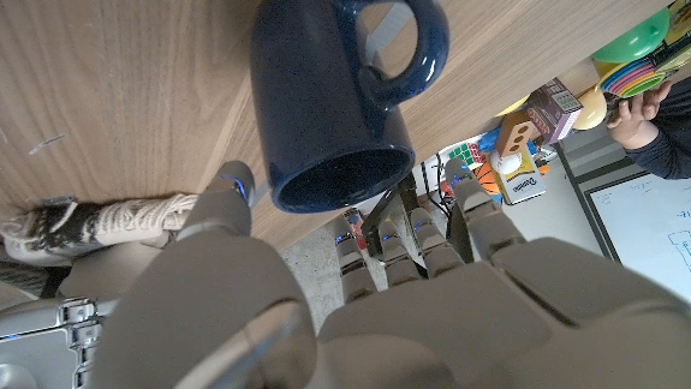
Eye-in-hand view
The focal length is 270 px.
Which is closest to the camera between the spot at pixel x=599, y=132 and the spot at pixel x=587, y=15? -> the spot at pixel x=587, y=15
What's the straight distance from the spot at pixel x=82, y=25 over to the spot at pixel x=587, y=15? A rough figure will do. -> approximately 368 millimeters
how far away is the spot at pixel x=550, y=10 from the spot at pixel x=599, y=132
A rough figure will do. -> approximately 1825 millimeters
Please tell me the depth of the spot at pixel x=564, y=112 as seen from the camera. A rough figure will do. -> approximately 454 millimeters
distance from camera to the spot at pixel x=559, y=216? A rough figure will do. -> approximately 1736 millimeters
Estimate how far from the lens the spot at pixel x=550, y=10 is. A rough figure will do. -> approximately 227 millimeters
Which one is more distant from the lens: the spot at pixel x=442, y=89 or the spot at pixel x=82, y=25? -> the spot at pixel x=442, y=89
